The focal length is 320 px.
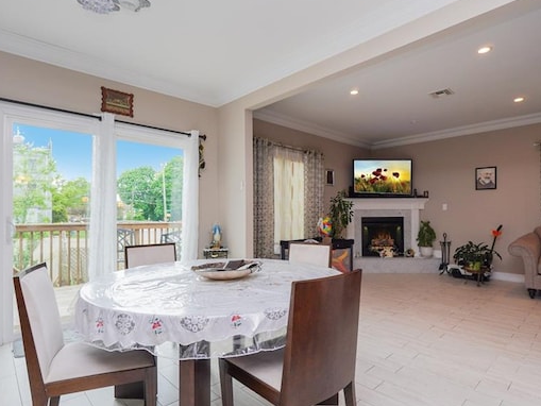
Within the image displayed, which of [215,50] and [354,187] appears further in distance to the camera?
[354,187]

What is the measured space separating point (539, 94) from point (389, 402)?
14.2ft

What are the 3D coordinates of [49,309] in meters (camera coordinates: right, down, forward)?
(-1.05, 0.51, 1.51)

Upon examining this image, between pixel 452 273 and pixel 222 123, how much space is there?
14.8 feet

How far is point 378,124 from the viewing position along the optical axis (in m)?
5.51

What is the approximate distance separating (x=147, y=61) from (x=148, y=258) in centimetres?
201

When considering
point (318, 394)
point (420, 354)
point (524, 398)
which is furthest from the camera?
point (420, 354)

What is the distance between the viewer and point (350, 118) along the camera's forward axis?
16.9ft

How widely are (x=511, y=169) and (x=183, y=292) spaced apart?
18.9 feet

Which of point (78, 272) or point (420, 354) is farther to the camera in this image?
point (78, 272)

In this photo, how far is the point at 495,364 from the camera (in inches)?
90.2

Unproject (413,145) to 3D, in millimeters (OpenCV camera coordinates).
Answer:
(2867, -1151, 6369)

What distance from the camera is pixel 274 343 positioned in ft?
4.42

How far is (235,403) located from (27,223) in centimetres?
251

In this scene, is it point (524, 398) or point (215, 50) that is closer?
point (524, 398)

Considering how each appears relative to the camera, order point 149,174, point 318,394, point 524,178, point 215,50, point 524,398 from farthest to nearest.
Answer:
1. point 524,178
2. point 149,174
3. point 215,50
4. point 524,398
5. point 318,394

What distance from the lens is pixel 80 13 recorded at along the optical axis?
8.22 ft

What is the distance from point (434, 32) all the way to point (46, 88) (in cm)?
332

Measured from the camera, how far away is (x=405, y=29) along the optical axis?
93.9 inches

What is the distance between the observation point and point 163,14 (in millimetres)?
2505

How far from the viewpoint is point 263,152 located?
4.71m

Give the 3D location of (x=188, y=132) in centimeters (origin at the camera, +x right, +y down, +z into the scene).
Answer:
(-101, -87, 398)

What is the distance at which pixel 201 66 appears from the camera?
337cm
